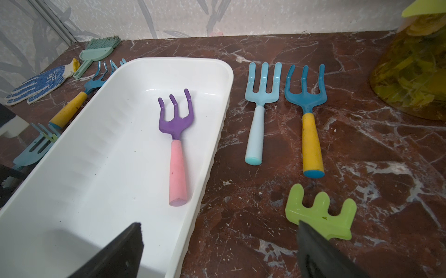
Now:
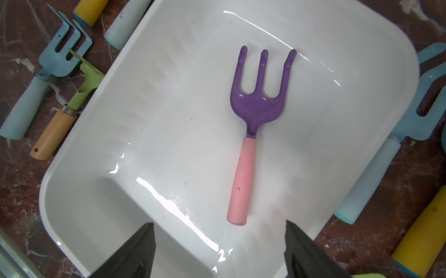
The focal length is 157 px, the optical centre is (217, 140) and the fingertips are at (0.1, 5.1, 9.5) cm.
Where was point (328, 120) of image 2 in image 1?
[220, 113]
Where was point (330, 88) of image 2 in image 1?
[217, 100]
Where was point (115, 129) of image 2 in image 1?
[68, 179]
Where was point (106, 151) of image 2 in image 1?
[58, 199]
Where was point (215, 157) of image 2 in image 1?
[155, 167]
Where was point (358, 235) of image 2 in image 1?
[277, 173]
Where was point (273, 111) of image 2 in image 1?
[187, 122]
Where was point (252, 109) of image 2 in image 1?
[174, 126]
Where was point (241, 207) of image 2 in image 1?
[177, 186]
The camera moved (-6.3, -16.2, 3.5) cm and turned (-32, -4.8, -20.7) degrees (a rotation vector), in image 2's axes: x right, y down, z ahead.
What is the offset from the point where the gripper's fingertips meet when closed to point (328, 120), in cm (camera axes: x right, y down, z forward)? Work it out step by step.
In image 1: (220, 113)
Lens distortion: small
Without the rotation = (220, 113) rotated by (32, 4.8, 20.7) degrees = (268, 9)
Parallax in y = 9 - 120 = -111 px
Pixels from centre = 9 - 140 = -131 px
Depth = (focal length * move down - pixels from centre * move ahead) / parallax = (157 * (-16.2) - (-131) * 3.5) / (-111) = (-2543.4 - (-458.5)) / (-111) = -2084.9 / (-111) = 18.8 cm
Right of the camera ≈ 13.3 cm
Down from the camera ≈ -2.2 cm
From the fingertips = (right, down, depth) - fingertips = (13.3, -2.2, 18.8) - (0.1, 5.1, 9.5) = (13.2, -7.3, 9.3) cm
If I closed now, would that point be between the fingertips? no
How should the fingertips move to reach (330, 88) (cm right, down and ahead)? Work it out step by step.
In image 1: (217, 100)
Lens distortion: small
Without the rotation = (217, 100) rotated by (32, 4.8, 20.7) degrees = (273, -15)
Parallax in y = -15 - 88 = -103 px
Pixels from centre = -15 - 140 = -155 px
Depth = (focal length * move down - pixels from centre * move ahead) / parallax = (157 * (-16.2) - (-155) * 3.5) / (-103) = (-2543.4 - (-542.5)) / (-103) = -2000.9 / (-103) = 19.4 cm
Right of the camera ≈ 14.0 cm
Down from the camera ≈ -6.0 cm
From the fingertips = (right, down, depth) - fingertips = (14.0, -6.0, 19.4) - (0.1, 5.1, 9.5) = (13.9, -11.1, 9.9) cm
If I closed now, would that point be between the fingertips? no
